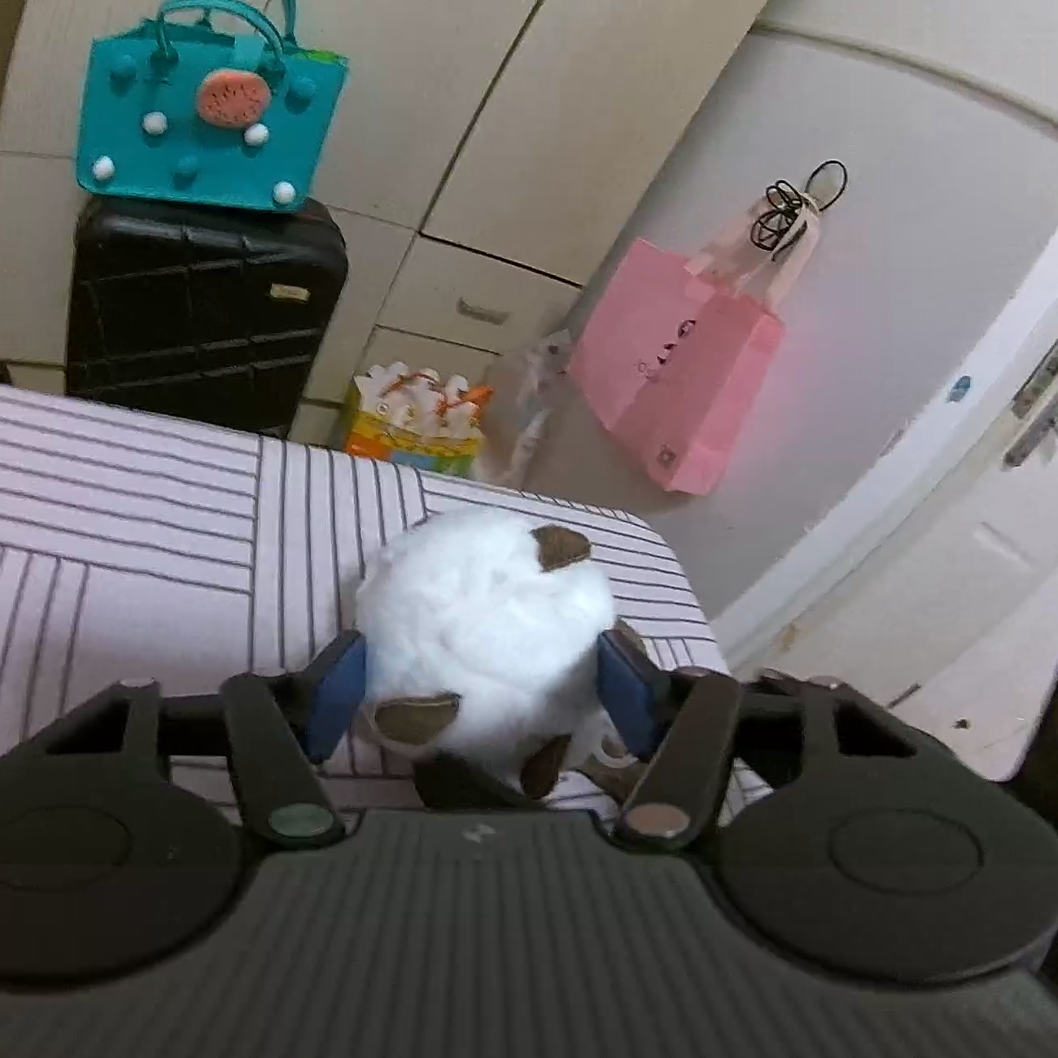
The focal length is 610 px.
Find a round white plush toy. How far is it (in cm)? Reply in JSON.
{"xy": [483, 615], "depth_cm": 14.2}
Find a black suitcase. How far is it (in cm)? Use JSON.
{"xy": [198, 310], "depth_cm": 66.1}
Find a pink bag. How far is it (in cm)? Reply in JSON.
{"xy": [677, 343], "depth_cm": 77.7}
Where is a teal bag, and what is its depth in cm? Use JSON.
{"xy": [207, 115], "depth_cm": 51.0}
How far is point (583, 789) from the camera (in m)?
0.194
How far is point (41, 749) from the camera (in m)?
0.064
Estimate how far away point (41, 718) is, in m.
0.126
